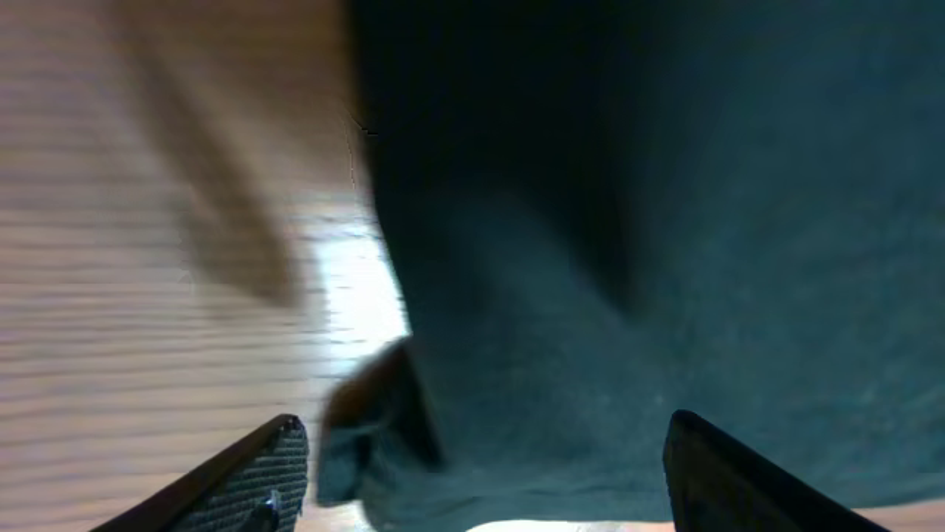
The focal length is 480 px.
State whether the cloth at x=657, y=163 appears left or right of the gripper. Return JSON. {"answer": "right"}
Still short of the cloth after the jaws advance 1.8 centimeters straight ahead? Return JSON. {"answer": true}
